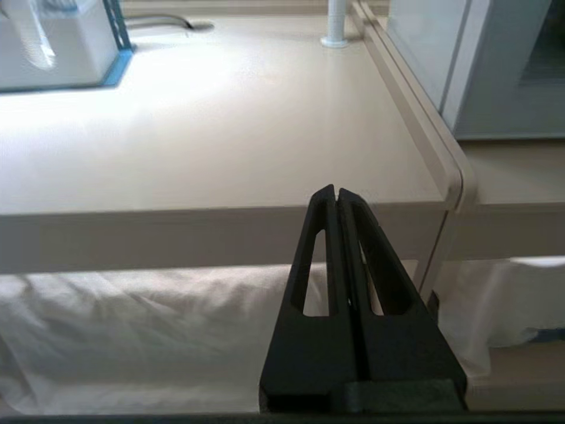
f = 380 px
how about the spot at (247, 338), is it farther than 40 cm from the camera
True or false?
true

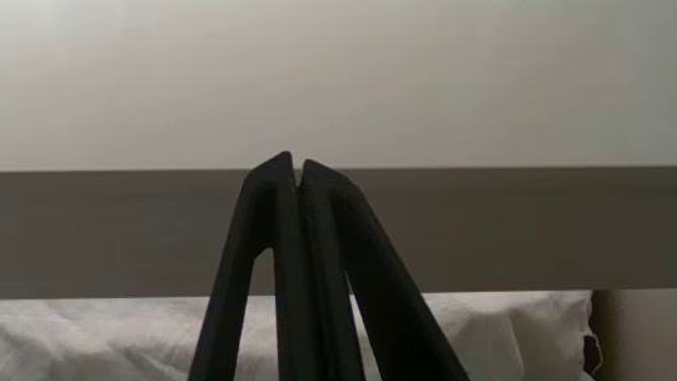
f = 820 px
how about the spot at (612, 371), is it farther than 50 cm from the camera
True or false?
true

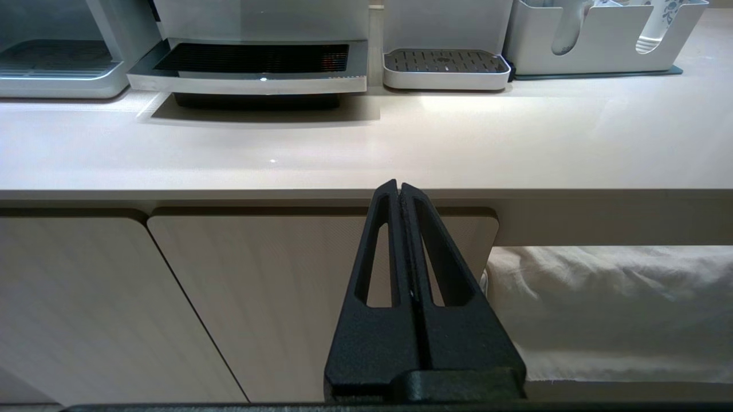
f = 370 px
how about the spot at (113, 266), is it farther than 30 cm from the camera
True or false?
true

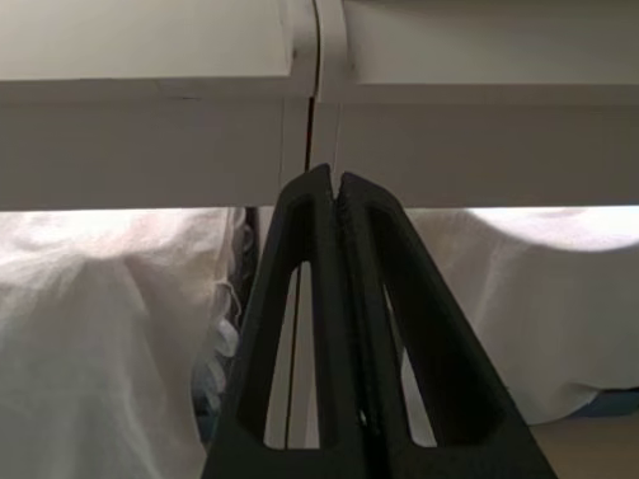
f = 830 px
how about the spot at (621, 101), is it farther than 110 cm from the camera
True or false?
false

